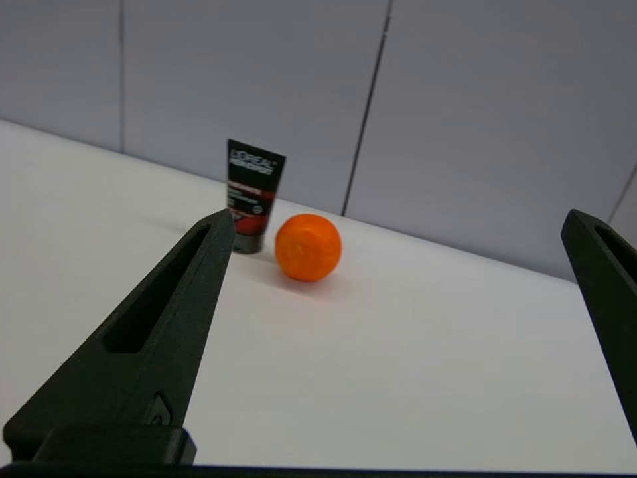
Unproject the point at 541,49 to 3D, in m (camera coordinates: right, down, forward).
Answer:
(0.285, -0.242, 0.519)

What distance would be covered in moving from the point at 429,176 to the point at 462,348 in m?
0.288

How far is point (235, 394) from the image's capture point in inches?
12.97

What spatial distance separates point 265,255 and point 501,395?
0.313 m

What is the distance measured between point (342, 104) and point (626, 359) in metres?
0.576

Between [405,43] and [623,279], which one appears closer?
[623,279]

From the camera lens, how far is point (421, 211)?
0.652 metres

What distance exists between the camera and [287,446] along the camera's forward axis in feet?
0.963

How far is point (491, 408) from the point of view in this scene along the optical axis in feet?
1.163

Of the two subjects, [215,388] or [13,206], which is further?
[13,206]

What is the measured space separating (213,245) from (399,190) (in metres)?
0.559

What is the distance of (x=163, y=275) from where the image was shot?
0.329ft

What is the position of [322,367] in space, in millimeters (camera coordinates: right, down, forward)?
(4, 111, 371)

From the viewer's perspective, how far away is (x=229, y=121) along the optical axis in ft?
2.223

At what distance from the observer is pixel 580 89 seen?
52.5cm

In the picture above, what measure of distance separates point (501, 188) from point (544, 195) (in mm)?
62

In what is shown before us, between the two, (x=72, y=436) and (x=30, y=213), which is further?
(x=30, y=213)

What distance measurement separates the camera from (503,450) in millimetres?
314

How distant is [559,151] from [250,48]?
46.0 cm

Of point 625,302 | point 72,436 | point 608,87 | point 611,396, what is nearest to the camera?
point 72,436

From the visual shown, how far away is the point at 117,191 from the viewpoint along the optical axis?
0.649 meters

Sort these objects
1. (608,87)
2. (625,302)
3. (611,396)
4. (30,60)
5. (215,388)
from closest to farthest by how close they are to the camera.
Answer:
(625,302)
(215,388)
(611,396)
(608,87)
(30,60)

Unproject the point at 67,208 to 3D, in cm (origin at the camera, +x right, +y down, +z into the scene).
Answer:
(-31.4, -3.8, 56.8)
